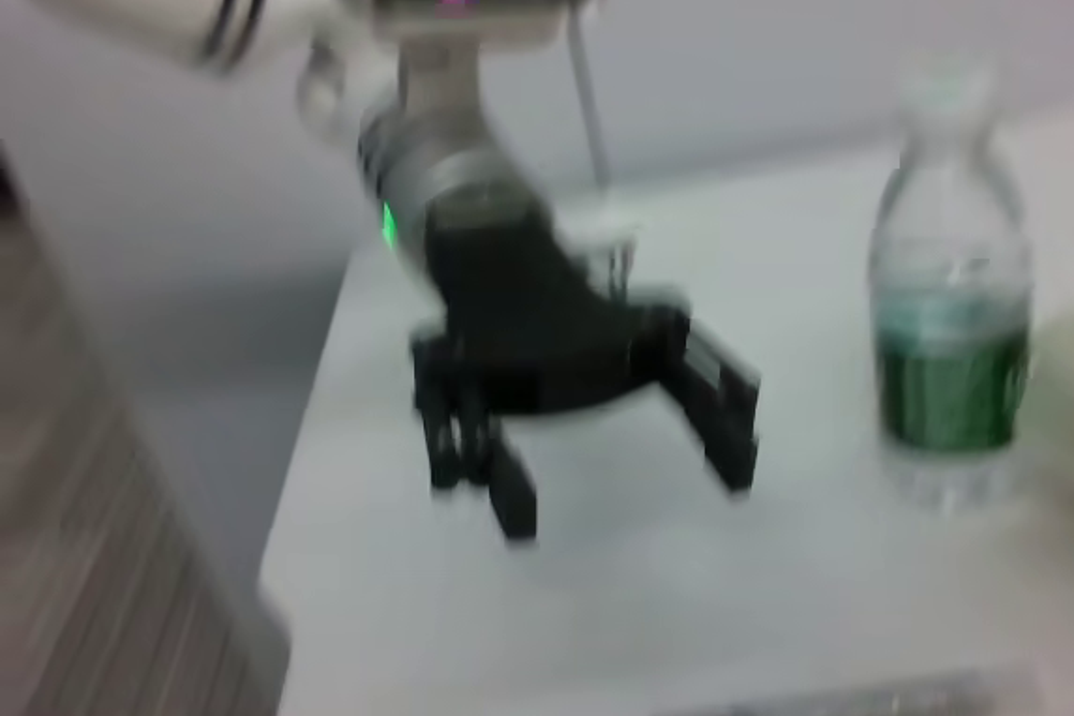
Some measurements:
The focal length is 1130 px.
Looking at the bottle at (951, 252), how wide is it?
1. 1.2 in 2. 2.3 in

2. 2.3 in

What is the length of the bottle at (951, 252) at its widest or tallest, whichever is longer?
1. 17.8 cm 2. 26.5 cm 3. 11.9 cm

1. 17.8 cm

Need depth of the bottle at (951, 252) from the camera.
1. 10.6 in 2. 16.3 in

2. 16.3 in

